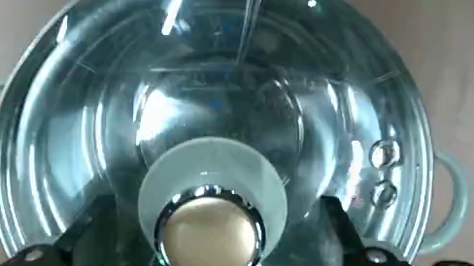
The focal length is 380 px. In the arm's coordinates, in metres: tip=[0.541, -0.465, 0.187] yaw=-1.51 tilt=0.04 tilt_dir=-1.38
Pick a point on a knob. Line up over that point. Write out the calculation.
Knob: at (209, 228)
Spot straight below the gripper: (219, 205)
Error right in the picture ≈ -0.004 m
Error up in the picture ≈ 0.003 m
Picture right, in the arm's axes = (cos(yaw), sin(yaw)) = (cos(-1.51), sin(-1.51)) = (0.061, -0.998)
Picture up, in the arm's axes = (-sin(yaw), cos(yaw)) = (0.998, 0.061)
Move = error right × picture right + error up × picture up = -0.004 × (0.061, -0.998) + 0.003 × (0.998, 0.061) = (0.003, 0.004) m
New position = tip + move = (0.541, -0.465) + (0.003, 0.004) = (0.544, -0.461) m
Length of the move = √(0.003² + 0.004²) = 0.005 m
Lined up to begin with (within 0.02 m)? 0.005 < 0.02, so yes
